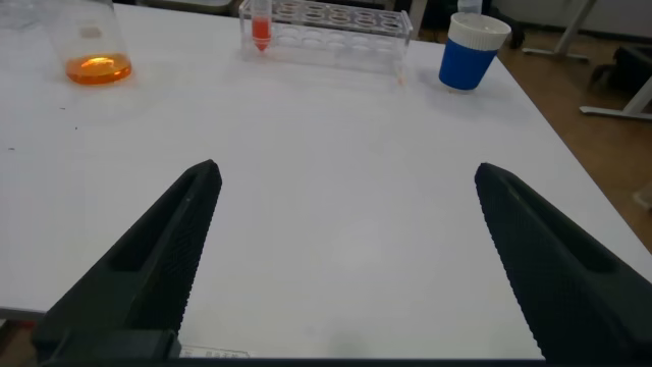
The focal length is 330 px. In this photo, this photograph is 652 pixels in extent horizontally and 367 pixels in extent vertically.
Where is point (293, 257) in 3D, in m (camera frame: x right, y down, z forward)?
(-0.023, 0.056, 0.262)

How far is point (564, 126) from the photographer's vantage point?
6.236 feet

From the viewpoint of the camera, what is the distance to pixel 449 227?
0.300 metres

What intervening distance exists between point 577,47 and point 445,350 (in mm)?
3762

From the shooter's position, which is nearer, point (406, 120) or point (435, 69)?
point (406, 120)

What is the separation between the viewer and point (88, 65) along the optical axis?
393 millimetres

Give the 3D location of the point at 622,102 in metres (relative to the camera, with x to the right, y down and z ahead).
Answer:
(2.029, -0.571, 2.217)

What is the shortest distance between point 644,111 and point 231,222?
115.15 inches

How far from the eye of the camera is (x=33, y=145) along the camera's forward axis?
0.323m

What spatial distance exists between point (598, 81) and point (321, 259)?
10.093ft

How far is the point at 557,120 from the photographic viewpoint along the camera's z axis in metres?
1.943

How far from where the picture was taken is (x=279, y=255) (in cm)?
26.2

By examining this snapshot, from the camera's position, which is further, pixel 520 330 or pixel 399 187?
pixel 399 187

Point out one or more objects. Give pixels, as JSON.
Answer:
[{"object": "beaker", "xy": [97, 51]}]

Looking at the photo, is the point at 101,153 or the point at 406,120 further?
the point at 406,120

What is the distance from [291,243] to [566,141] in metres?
2.048

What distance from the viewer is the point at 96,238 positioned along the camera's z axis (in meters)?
0.257

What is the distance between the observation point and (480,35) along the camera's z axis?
0.416m
